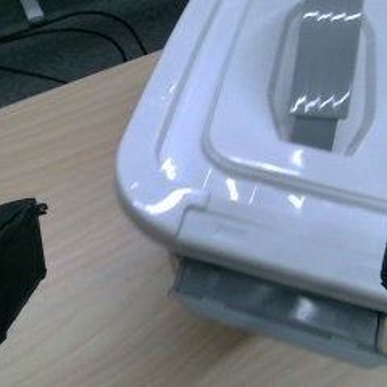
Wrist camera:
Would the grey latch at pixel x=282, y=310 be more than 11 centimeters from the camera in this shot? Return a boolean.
true

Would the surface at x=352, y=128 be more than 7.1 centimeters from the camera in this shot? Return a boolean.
true

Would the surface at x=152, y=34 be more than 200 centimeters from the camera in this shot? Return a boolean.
false

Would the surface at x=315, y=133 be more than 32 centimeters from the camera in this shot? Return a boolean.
false

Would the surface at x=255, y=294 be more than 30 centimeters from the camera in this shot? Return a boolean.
false

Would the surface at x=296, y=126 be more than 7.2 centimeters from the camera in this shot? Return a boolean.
true

